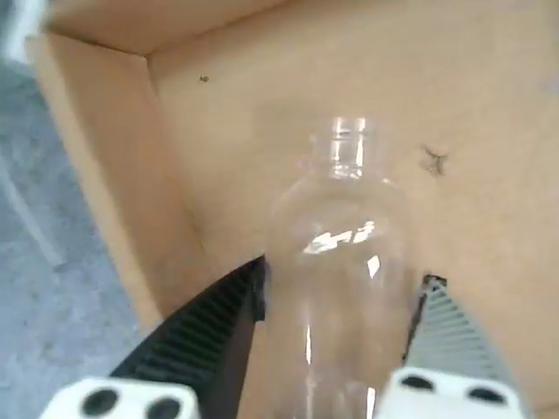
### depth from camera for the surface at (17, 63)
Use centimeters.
12.2 cm

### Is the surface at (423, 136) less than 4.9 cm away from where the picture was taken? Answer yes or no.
no

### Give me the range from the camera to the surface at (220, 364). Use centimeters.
8.8 cm

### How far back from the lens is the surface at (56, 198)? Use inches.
5.2 in

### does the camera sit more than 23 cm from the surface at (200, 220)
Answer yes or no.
no

